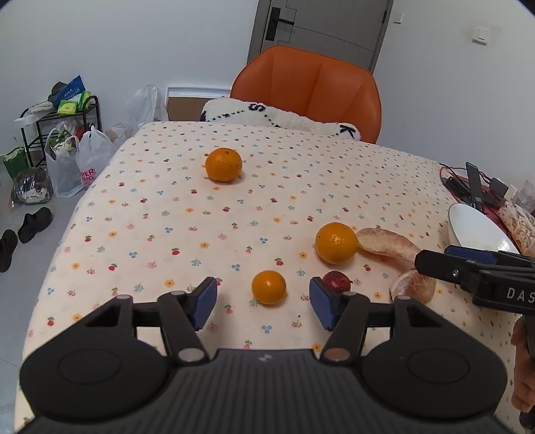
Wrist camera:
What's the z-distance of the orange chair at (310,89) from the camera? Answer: 722 mm
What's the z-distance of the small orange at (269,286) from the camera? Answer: 172 mm
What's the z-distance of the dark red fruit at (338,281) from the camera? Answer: 185 mm
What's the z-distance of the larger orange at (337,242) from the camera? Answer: 204 mm
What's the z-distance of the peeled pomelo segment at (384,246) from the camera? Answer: 220 mm
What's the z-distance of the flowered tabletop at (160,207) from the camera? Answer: 237 mm
